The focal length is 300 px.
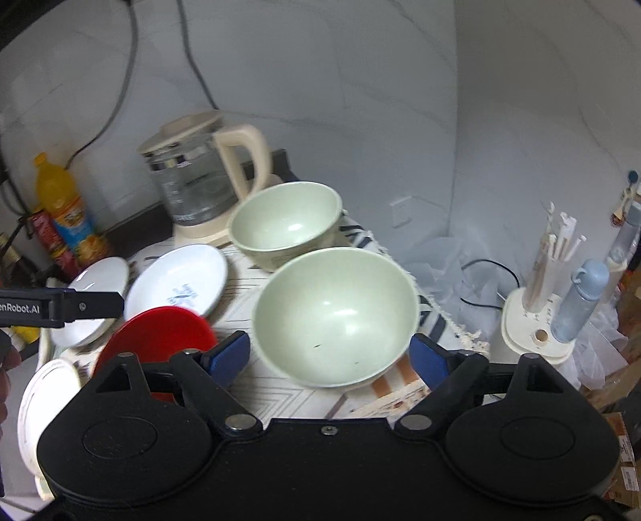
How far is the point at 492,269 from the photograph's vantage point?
906 millimetres

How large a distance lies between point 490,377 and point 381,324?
223 mm

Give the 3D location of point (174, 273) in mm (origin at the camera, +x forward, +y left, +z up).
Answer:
(423, 243, -14)

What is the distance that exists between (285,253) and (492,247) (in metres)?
0.822

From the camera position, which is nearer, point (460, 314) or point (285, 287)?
point (285, 287)

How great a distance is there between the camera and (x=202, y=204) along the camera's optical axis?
0.418 meters

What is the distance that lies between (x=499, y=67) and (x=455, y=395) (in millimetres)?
824

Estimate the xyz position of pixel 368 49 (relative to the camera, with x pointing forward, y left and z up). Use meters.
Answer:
(0.548, -0.090, 0.492)

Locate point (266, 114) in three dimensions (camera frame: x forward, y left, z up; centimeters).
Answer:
(55.6, 13.0, 31.2)

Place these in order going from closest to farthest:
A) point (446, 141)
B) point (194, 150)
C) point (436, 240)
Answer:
point (194, 150) → point (446, 141) → point (436, 240)

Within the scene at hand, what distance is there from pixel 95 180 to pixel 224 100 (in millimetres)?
313

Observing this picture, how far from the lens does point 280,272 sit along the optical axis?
0.983 ft

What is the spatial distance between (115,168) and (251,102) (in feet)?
1.021

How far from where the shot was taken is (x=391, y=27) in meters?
0.526

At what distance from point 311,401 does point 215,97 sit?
546 millimetres

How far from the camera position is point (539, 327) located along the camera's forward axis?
529 mm

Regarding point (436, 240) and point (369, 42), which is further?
point (436, 240)

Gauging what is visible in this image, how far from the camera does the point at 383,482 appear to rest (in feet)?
0.132

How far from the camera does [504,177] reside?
0.725 metres

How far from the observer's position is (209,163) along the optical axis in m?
0.391

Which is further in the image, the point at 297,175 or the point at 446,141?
the point at 446,141

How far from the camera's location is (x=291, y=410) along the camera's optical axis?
0.885ft

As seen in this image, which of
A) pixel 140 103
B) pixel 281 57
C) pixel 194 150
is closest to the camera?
pixel 194 150
